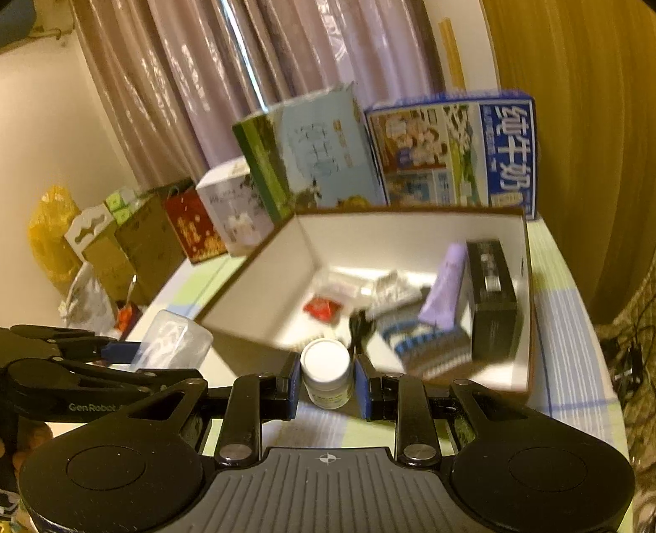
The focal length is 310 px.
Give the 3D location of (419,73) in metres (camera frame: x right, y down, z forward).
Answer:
(0.378, -0.809, 1.090)

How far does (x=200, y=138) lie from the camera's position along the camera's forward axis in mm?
1425

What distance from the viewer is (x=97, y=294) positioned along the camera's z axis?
1.012 m

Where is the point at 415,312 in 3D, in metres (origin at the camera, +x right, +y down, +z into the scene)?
(0.106, 0.054, 0.366)

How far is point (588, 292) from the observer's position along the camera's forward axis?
2.086 feet

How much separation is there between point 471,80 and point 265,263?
0.671m

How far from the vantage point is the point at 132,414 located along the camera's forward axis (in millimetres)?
64

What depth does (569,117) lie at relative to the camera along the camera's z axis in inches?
16.46

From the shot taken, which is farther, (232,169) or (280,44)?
(280,44)

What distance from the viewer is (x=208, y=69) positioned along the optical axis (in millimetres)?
1208

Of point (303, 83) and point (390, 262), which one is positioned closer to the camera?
point (390, 262)

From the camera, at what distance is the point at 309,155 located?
0.482 meters

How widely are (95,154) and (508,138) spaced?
209.8 centimetres

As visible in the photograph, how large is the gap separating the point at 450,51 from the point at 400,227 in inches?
26.54

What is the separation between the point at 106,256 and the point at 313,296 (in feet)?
3.504

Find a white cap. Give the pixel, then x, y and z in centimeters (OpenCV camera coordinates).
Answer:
(325,373), at (-0.1, 4.5, 12.7)

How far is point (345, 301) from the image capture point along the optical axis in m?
0.429

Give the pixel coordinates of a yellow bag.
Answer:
(47,230)
